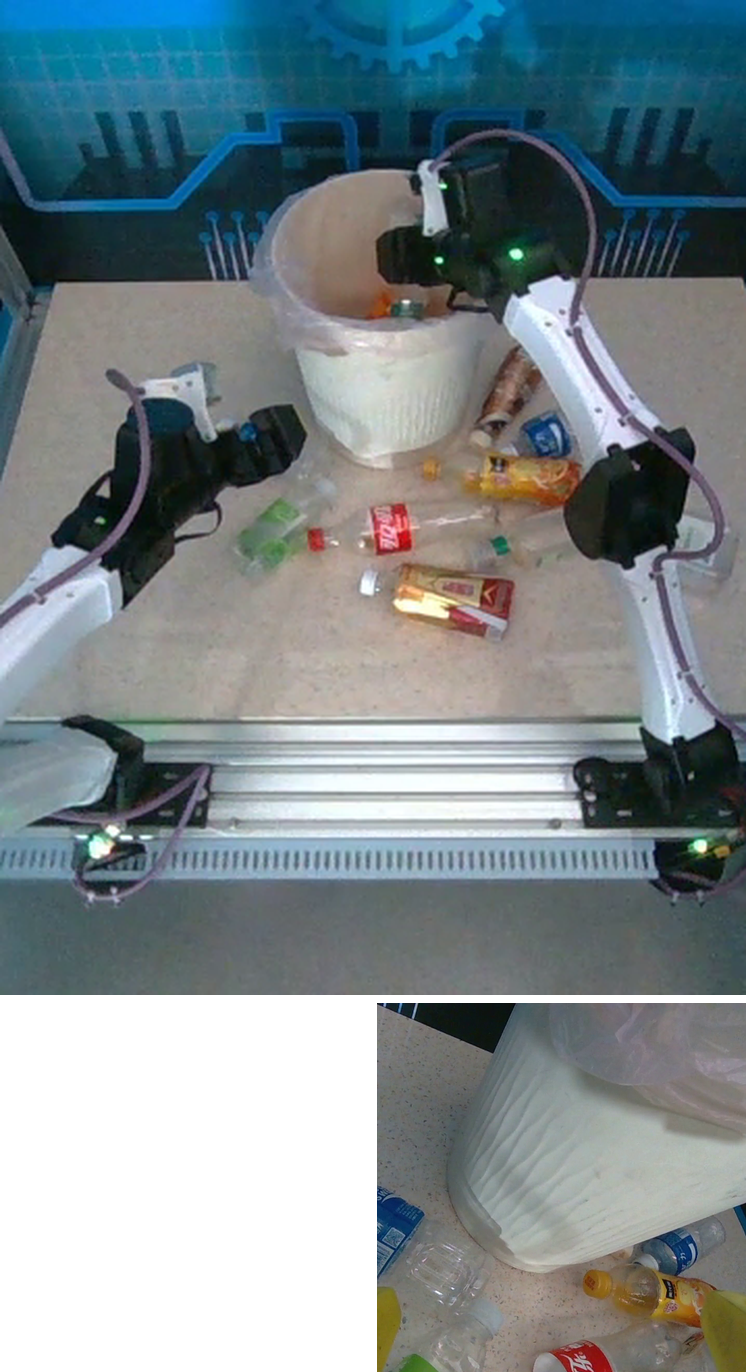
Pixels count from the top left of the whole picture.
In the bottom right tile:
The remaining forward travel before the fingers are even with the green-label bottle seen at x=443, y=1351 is 7.0 centimetres.
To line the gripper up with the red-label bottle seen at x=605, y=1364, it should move 5.0 centimetres right and 18.5 centimetres down.
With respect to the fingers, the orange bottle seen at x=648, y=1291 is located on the right.
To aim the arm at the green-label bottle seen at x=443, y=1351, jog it 7.3 centimetres left and 12.2 centimetres down.
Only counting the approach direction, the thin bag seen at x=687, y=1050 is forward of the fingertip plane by 5.1 centimetres.
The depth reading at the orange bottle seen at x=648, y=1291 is 35.0 centimetres.
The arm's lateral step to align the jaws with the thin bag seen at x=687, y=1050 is 4.8 centimetres right.
